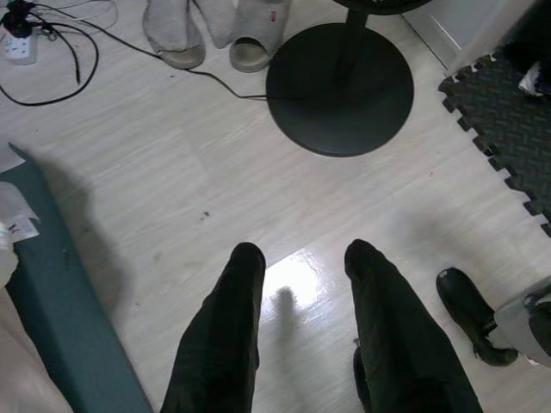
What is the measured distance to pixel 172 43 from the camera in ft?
2.546

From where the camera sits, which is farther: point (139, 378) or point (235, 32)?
point (235, 32)

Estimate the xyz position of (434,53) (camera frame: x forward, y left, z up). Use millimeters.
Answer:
(784, -352, 342)

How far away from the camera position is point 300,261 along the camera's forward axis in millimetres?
685

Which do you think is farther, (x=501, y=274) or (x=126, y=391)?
(x=501, y=274)

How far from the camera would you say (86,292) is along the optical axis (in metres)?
0.641

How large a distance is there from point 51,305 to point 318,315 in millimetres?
440

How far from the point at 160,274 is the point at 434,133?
2.086 feet

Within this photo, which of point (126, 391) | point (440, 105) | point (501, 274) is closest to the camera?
point (126, 391)

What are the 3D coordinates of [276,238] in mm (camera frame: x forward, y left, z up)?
(696, 2, -66)

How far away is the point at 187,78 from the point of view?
0.786 meters

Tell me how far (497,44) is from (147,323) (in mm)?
934

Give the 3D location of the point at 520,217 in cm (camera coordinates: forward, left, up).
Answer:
(70.1, -48.9, -2.4)

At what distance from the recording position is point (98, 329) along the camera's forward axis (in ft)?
2.013

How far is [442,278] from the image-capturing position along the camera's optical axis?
2.187ft

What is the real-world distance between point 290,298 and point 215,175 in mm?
293

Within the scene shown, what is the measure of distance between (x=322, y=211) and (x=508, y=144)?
1.349ft

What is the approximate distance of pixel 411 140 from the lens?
29.19 inches

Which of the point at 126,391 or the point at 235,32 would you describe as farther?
the point at 235,32

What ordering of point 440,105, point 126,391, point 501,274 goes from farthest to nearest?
1. point 440,105
2. point 501,274
3. point 126,391

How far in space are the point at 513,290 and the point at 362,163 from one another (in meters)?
0.380

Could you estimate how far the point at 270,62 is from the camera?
0.782m

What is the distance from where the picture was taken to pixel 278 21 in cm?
77.9
